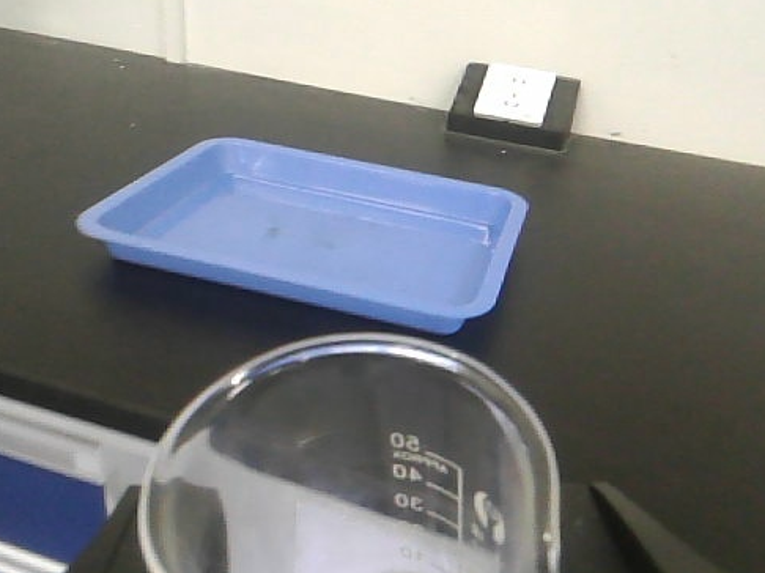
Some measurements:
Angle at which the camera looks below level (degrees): 28
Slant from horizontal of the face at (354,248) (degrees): 1
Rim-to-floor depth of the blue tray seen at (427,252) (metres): 0.029
